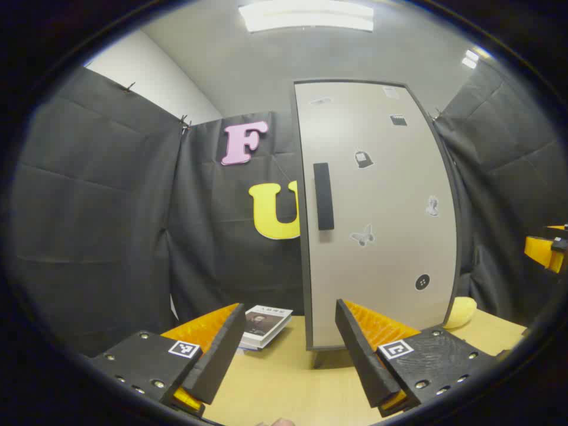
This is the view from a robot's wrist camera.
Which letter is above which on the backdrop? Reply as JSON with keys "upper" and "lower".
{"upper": "pink F", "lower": "yellow U"}

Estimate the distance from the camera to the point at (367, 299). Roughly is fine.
Around 34 centimeters.

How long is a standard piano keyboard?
A standard 88-key piano keyboard is about 1.2 metres long.

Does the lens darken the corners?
Yes, the corners of the picture are black around a rounded, fisheye-like view.

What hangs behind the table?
Black cloth curtains

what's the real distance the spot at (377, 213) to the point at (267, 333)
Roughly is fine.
Around 52 centimeters.

